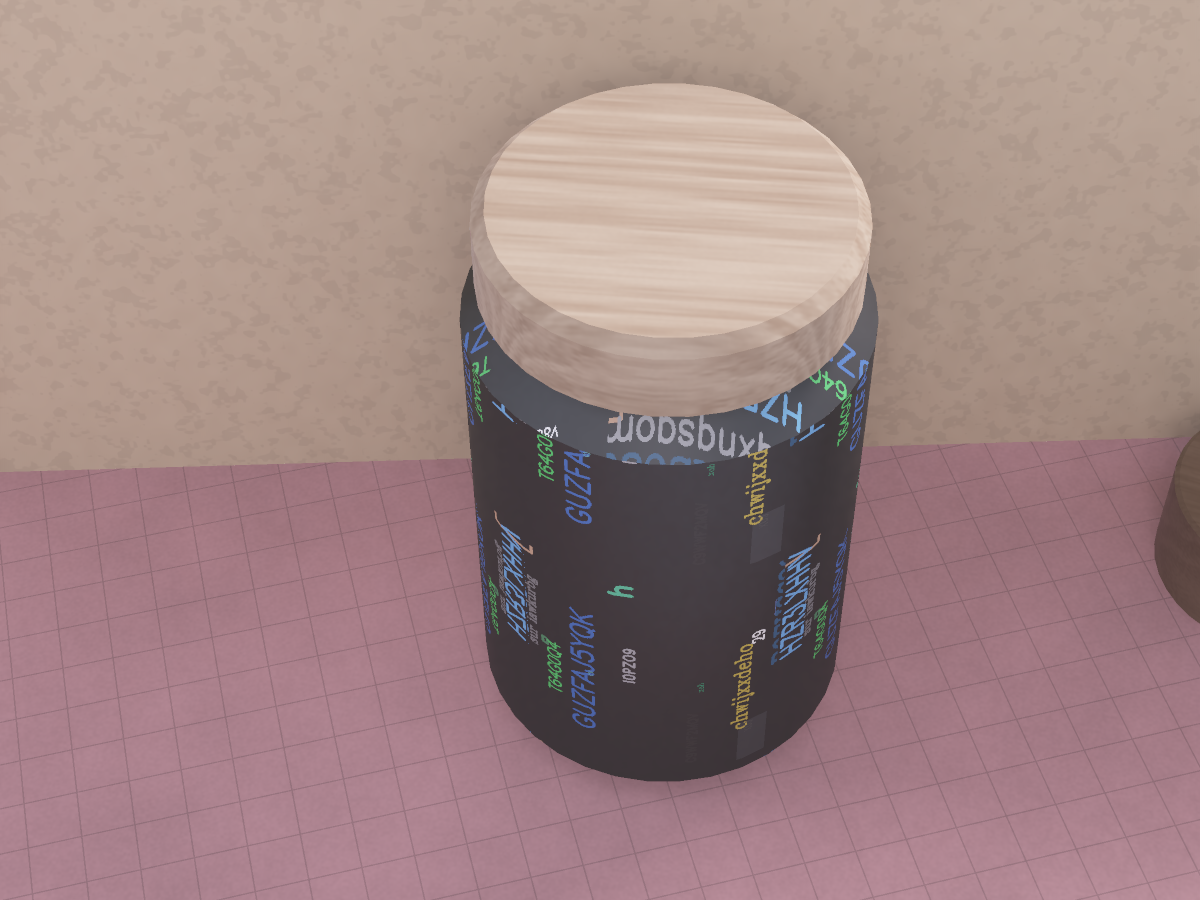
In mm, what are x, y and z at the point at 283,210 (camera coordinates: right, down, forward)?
(-52, -39, 355)

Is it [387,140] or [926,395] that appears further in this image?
[926,395]

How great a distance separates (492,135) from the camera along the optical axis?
344 millimetres

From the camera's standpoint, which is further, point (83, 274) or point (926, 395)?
point (926, 395)

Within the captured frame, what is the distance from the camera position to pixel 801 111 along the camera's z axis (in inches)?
13.47

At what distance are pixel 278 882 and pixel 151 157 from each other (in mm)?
118

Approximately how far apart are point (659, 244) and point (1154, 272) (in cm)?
12.1

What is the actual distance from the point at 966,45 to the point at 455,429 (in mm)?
120

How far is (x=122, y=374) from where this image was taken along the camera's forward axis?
15.07 inches

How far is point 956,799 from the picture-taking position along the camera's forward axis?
1.159ft

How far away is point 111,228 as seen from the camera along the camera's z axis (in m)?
0.356

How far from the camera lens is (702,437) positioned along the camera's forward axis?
290 mm

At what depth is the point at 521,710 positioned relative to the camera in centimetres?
35.4

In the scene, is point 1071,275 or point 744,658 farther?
point 1071,275

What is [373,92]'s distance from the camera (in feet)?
1.104

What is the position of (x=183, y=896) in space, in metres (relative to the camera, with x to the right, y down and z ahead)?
(-0.066, 0.071, 0.343)

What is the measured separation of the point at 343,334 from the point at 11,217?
2.34 inches
